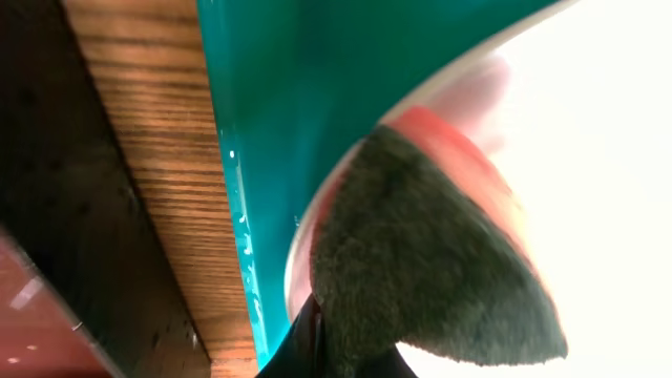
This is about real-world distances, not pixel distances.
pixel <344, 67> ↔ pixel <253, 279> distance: 8.8 cm.
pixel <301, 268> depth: 12.0 cm.
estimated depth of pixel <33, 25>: 7.2 cm.
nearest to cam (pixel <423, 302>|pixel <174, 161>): Pixel <423, 302>.
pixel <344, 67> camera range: 8.0 cm.
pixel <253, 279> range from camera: 13.1 cm.
